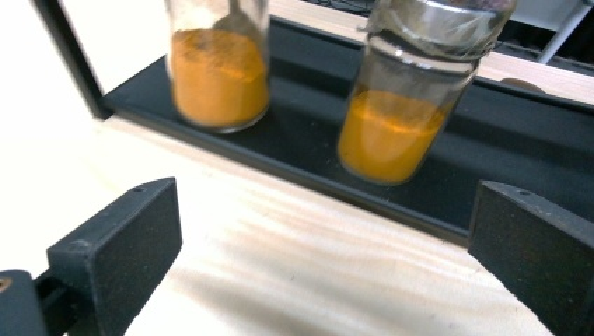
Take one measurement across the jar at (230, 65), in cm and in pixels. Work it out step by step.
Real size ~ 5.9 cm
Edges: (168, 67), (268, 65)
Size in the image = sqrt((268 - 168)**2 + (67 - 65)**2) = 100 px
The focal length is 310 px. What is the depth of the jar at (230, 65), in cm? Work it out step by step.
Depth = focal length * real size / size in the image = 310 * 5.9 / 100 = 18.3 cm
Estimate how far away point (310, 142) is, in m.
0.212
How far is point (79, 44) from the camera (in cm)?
18.0
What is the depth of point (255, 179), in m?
0.199
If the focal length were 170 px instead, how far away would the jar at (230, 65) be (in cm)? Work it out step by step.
Depth = focal length * real size / size in the image = 170 * 5.9 / 100 = 10.0 cm
